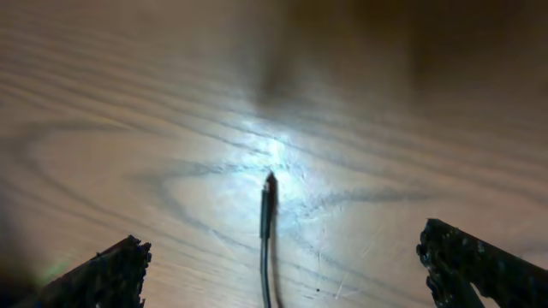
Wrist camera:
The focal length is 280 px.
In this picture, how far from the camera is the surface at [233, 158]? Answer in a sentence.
Its depth is about 16.9 cm.

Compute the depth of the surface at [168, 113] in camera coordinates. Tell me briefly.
16.6 cm from the camera.

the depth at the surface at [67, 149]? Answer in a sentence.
I'd estimate 19.1 cm.

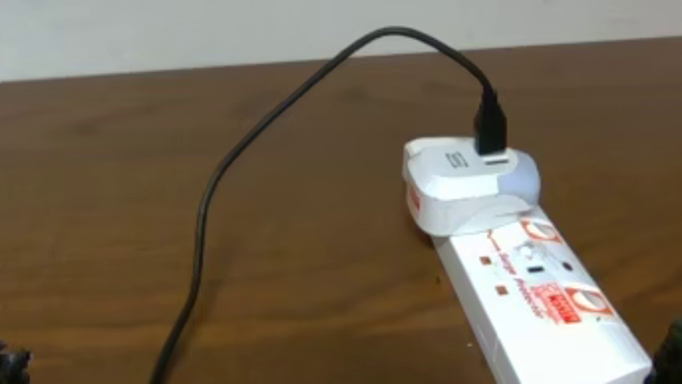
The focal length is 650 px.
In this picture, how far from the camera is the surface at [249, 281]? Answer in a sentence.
Its depth is about 36.1 cm.

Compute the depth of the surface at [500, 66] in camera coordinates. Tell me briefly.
60.2 cm from the camera.

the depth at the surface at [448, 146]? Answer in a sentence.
I'd estimate 36.1 cm.

